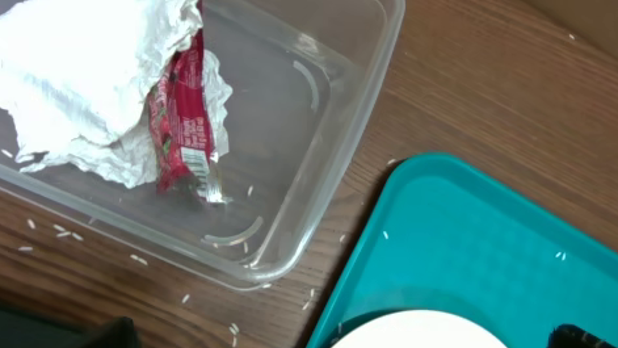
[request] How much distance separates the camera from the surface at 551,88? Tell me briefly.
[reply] About 0.382 meters from the camera.
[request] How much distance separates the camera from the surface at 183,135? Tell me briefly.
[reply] About 0.272 meters from the camera.
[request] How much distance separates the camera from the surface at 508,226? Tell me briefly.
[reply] About 0.330 meters from the camera.
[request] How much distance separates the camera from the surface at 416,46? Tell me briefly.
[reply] About 0.362 meters from the camera.
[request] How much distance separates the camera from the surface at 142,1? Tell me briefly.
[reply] About 0.255 meters from the camera.
